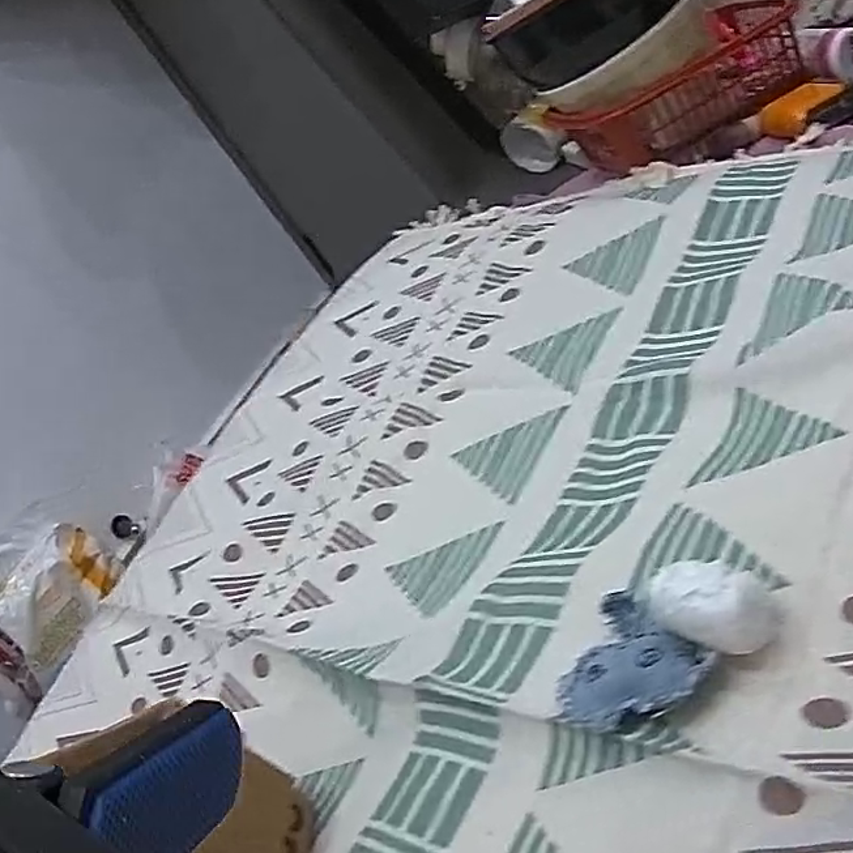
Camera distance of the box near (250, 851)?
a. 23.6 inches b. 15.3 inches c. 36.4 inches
b
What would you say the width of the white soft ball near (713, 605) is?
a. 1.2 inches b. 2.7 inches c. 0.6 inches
a
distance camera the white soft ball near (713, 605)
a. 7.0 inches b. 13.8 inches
b
